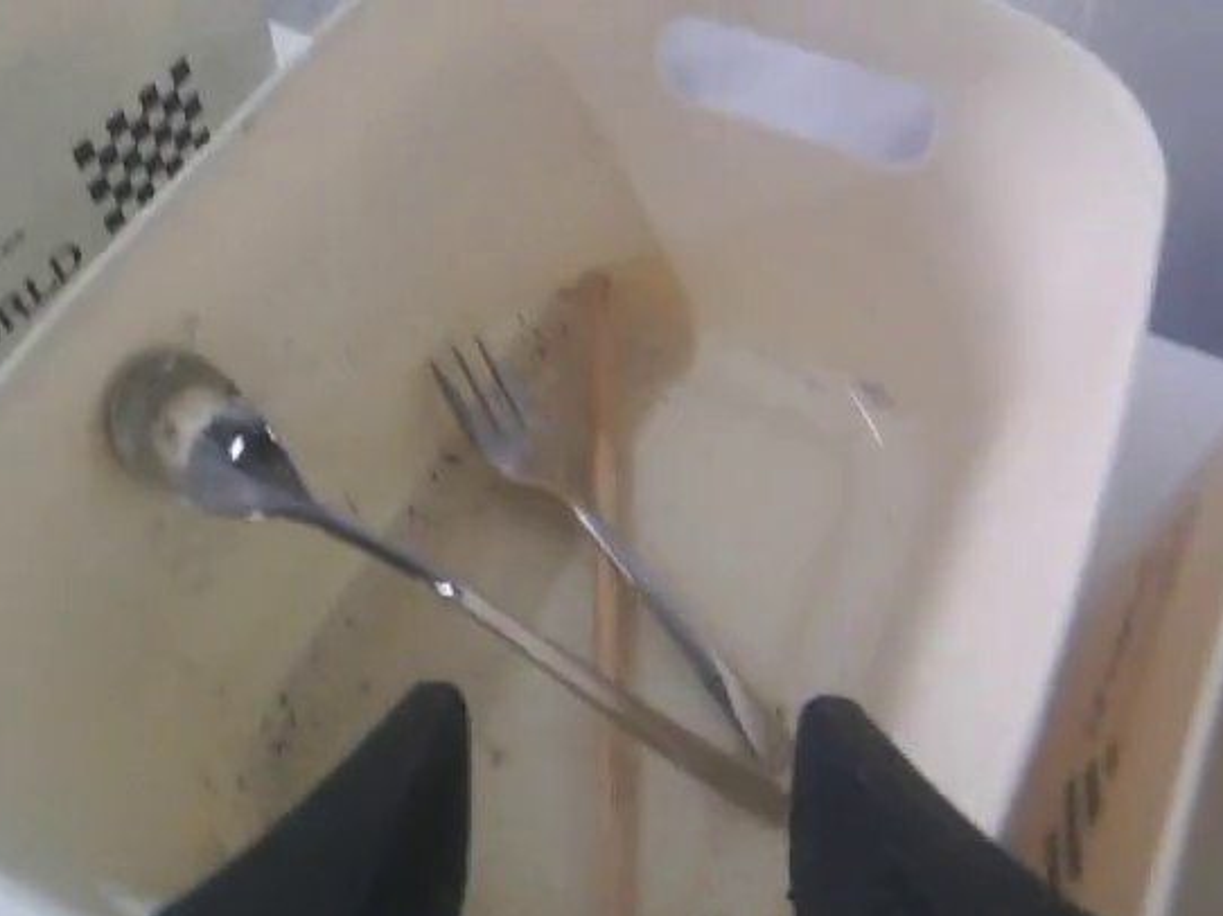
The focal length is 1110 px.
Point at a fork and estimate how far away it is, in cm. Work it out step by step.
Position in the image: (511, 438)
Edges: (458, 371), (783, 746)
Size in the image = √((783 - 458)² + (746 - 371)²) = 496 px
True size ≈ 15.8 cm
Distance from the camera = focal length × true size / size in the image = 1110 × 15.8 / 496 = 35.4 cm
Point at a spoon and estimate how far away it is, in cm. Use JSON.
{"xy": [186, 434], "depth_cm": 24.3}
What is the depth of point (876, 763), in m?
0.10
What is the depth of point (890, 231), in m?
0.33
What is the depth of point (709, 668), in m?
0.34
